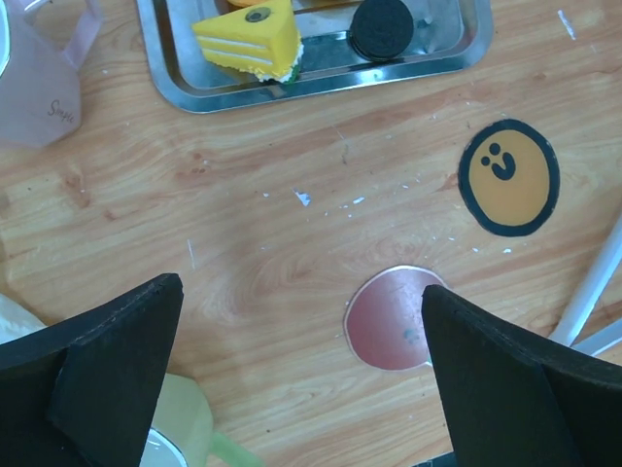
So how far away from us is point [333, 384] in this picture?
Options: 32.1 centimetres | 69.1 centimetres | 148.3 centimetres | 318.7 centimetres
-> 32.1 centimetres
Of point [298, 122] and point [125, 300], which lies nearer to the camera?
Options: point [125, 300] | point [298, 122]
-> point [125, 300]
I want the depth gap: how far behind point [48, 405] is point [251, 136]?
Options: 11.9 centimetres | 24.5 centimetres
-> 24.5 centimetres
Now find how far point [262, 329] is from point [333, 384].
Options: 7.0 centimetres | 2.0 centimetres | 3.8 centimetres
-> 7.0 centimetres
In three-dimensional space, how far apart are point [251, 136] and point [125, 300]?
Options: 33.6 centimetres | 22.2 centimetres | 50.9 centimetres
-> 22.2 centimetres
